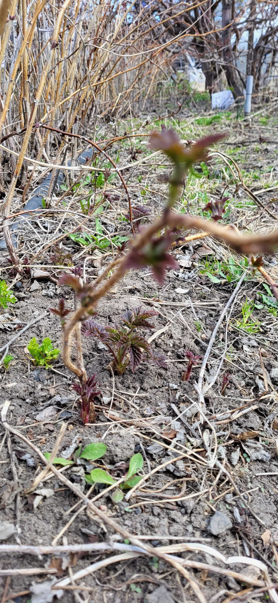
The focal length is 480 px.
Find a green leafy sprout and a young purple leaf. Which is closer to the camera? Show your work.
Green leafy sprout: pixel (101, 473), depth ~ 47.7 cm
Young purple leaf: pixel (180, 149), depth ~ 26.8 cm
Compare the depths: 26.8 < 47.7
Answer: young purple leaf
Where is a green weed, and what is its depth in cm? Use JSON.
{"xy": [223, 269], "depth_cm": 87.4}
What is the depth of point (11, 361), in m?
0.602
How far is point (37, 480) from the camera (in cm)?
46.0
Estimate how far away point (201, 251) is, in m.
0.934
